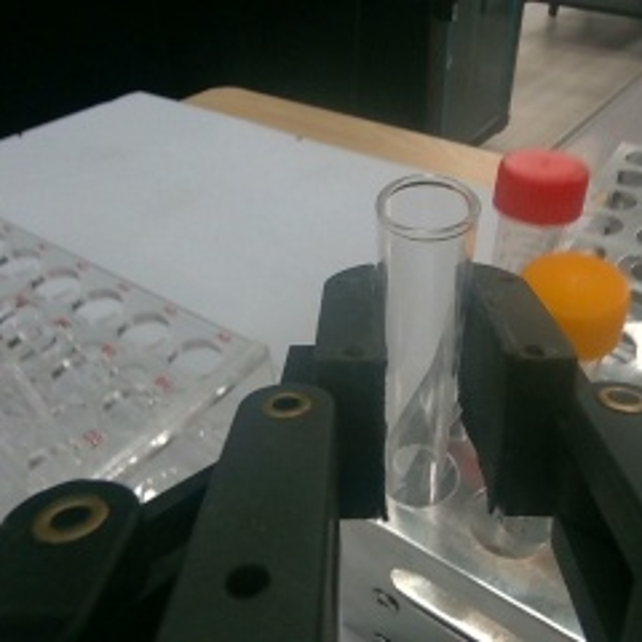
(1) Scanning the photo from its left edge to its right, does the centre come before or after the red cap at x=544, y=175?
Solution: before
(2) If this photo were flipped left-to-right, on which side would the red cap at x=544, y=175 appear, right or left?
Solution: left
